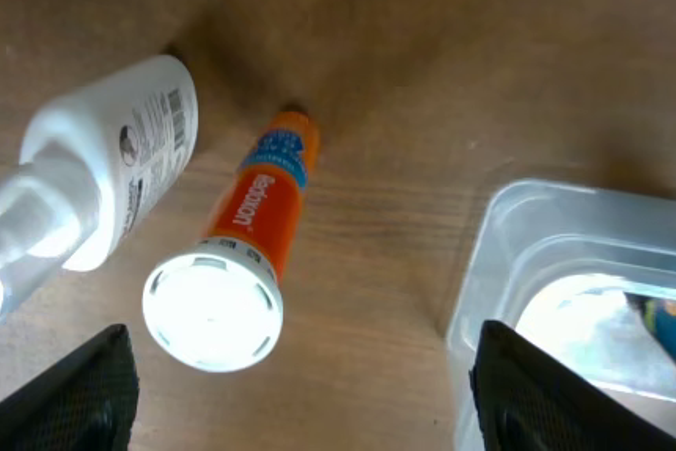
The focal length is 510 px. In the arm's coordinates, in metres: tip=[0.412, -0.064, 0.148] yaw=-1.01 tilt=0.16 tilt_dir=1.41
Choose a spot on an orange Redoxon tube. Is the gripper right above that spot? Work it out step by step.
Orange Redoxon tube: at (211, 291)
Spot straight below the gripper: (348, 126)
Offset right in the image ≈ -0.025 m
Offset up in the image ≈ -0.004 m
Image right, in the arm's axes = (cos(yaw), sin(yaw)) = (cos(-1.01), sin(-1.01)) = (0.532, -0.847)
Image up, in the arm's axes = (-sin(yaw), cos(yaw)) = (0.847, 0.532)
Move = offset right · image right + offset up · image up = -0.025 · (0.532, -0.847) + (-0.004) · (0.847, 0.532) = (-0.017, 0.019) m
Goal = tip + move = (0.412, -0.064) + (-0.017, 0.019) = (0.395, -0.045) m
Length of the move = √((-0.017)² + 0.019²) = 0.025 m
Lined up (within 0.02 m)? 0.025 ≥ 0.02, so no
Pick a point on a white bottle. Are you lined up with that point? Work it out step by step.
White bottle: at (110, 135)
Spot straight below the gripper: (348, 126)
Offset right in the image ≈ -0.072 m
Offset up in the image ≈ 0.018 m
Image right, in the arm's axes = (cos(yaw), sin(yaw)) = (cos(-1.01), sin(-1.01)) = (0.532, -0.847)
Image up, in the arm's axes = (-sin(yaw), cos(yaw)) = (0.847, 0.532)
Move = offset right · image right + offset up · image up = -0.072 · (0.532, -0.847) + 0.018 · (0.847, 0.532) = (-0.023, 0.071) m
Goal = tip + move = (0.412, -0.064) + (-0.023, 0.071) = (0.389, 0.007) m
Length of the move = √((-0.023)² + 0.071²) = 0.075 m
Lined up (within 0.02 m)? 0.075 ≥ 0.02, so no
